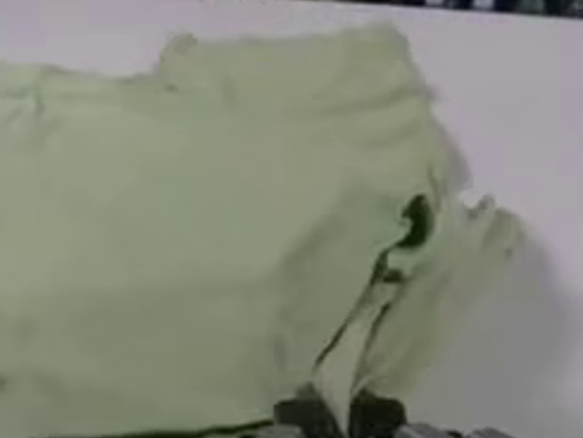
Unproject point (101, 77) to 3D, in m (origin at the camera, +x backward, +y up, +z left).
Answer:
(-0.516, 0.092, 0.124)

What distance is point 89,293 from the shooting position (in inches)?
13.58

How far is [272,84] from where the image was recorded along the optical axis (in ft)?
1.64

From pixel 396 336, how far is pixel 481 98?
0.23m

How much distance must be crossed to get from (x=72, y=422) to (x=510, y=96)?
34.6 centimetres

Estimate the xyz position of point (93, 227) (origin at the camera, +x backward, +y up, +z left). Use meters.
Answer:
(-0.386, -0.004, 0.096)

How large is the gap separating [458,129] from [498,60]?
106 mm

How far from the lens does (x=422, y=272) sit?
0.35 m

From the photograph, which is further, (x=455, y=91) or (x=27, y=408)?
(x=455, y=91)

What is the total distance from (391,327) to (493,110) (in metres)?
0.21

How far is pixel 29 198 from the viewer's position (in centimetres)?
40.7

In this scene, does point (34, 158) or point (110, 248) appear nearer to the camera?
point (110, 248)

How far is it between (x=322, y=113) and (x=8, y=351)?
23.4cm

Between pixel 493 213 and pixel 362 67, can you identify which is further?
pixel 362 67

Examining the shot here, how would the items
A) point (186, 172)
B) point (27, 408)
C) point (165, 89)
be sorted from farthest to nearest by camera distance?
point (165, 89) > point (186, 172) > point (27, 408)

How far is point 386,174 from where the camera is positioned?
40.7 centimetres

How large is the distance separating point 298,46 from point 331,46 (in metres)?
0.02

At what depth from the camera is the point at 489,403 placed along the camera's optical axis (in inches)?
11.47

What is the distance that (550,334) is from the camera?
0.32 meters

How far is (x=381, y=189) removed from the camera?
1.279ft

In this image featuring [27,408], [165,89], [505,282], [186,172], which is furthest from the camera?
[165,89]

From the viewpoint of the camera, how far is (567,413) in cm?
28.7

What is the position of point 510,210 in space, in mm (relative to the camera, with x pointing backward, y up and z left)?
(-393, 4, -112)
